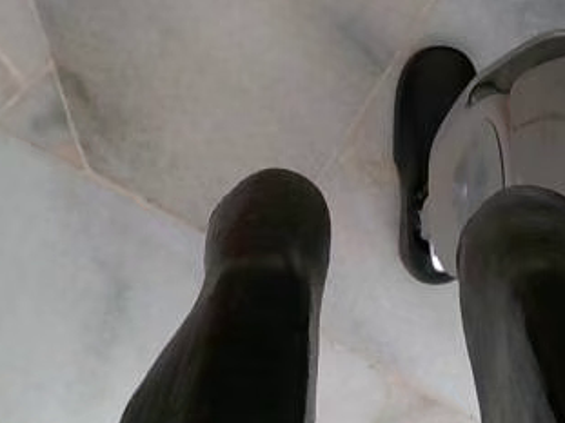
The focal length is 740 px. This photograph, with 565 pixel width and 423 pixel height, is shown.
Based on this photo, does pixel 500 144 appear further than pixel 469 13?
No

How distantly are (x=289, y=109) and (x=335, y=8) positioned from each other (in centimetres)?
9.2

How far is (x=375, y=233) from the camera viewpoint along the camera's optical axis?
0.643 metres

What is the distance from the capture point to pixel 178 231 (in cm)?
66.2

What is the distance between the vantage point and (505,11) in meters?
0.585

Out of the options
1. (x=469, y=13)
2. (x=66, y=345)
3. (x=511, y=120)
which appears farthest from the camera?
(x=66, y=345)

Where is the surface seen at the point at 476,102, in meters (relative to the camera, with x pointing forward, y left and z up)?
(0.281, -0.076, 0.043)

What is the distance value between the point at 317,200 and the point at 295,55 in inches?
20.53

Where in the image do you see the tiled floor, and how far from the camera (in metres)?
(120, 33), 0.618 metres

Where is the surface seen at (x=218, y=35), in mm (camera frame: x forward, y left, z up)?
(611, 52, 147)

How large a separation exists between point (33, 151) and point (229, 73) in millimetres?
183

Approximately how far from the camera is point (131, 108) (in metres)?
0.633

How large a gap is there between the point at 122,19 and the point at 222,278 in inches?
22.52

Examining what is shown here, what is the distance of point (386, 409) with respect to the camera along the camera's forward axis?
0.681 meters

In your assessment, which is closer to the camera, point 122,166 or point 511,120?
point 511,120

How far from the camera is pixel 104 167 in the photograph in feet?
2.125

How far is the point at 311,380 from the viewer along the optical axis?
0.257 feet

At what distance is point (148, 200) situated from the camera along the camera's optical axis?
2.148ft
